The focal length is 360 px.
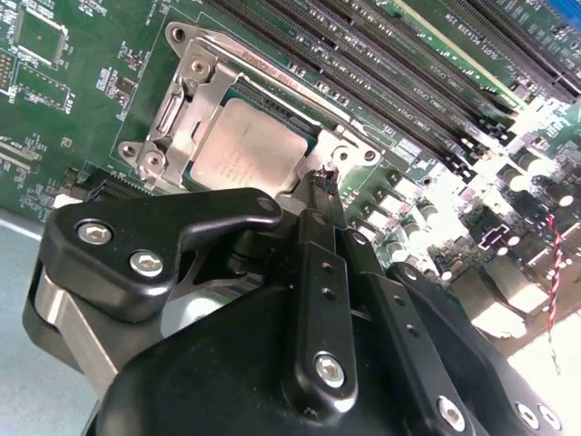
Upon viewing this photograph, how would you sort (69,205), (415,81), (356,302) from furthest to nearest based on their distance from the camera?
(415,81) → (356,302) → (69,205)

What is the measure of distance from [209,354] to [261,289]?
26 mm

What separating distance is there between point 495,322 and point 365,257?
0.360 feet

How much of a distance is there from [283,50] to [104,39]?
7.0 centimetres

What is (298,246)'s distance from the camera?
106mm

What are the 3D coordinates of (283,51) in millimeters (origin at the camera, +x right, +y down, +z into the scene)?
(-2, -64, 139)

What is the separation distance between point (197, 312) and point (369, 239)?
106mm

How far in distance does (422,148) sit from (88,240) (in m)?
0.139

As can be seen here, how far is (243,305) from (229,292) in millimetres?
139

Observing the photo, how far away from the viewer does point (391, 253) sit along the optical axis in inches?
7.30

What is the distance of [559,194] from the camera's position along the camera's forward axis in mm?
167

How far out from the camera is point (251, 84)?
5.71 inches

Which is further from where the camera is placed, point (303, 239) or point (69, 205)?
point (303, 239)

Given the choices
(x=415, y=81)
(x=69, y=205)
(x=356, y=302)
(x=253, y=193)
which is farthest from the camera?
(x=415, y=81)

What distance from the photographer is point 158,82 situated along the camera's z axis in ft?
0.484

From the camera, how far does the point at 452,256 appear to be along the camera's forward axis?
19.6 centimetres

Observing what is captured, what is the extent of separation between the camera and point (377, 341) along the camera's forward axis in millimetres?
86

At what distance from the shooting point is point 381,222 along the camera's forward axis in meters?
0.176

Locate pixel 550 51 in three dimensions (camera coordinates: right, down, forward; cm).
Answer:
(10.3, -6.5, 14.1)

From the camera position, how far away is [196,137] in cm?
15.3

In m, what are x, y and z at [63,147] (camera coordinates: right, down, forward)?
(-0.103, -0.031, 0.162)

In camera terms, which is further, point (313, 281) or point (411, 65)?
point (411, 65)

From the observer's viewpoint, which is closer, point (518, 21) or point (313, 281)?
point (313, 281)
